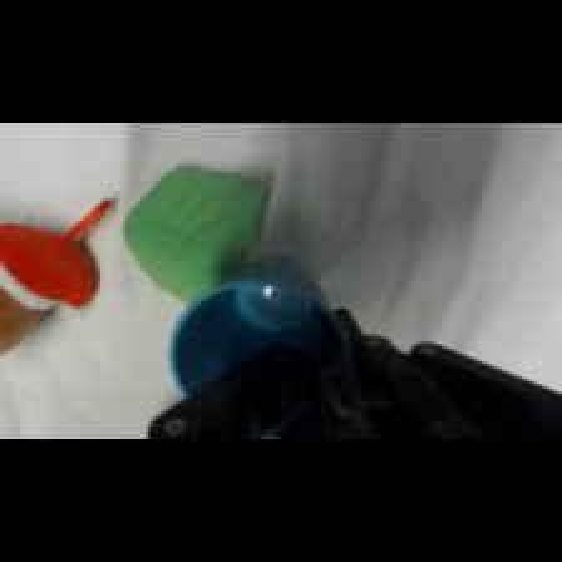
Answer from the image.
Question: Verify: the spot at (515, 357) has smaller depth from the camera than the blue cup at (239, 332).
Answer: No

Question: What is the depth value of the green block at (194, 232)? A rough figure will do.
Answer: It's about 188 mm away.

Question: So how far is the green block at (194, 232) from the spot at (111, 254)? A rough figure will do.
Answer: Straight line: 102 mm.

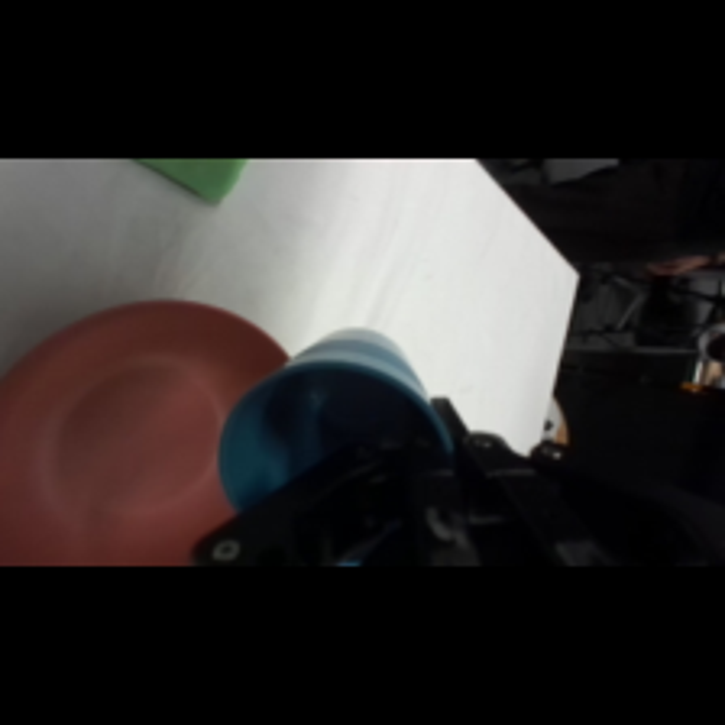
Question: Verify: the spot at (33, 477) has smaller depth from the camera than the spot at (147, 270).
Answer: Yes

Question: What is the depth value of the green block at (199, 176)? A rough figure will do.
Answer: It's about 245 mm away.

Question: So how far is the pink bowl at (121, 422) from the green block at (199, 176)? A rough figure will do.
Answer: Straight line: 159 mm.

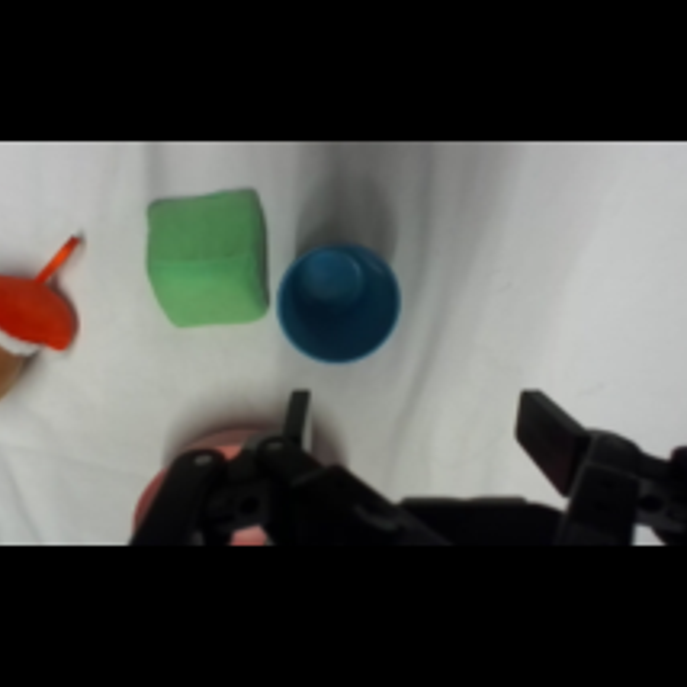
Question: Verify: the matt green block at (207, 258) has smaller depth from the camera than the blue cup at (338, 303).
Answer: Yes

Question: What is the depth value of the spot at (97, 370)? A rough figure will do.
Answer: It's about 334 mm away.

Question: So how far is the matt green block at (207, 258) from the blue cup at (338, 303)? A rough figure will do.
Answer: Straight line: 109 mm.

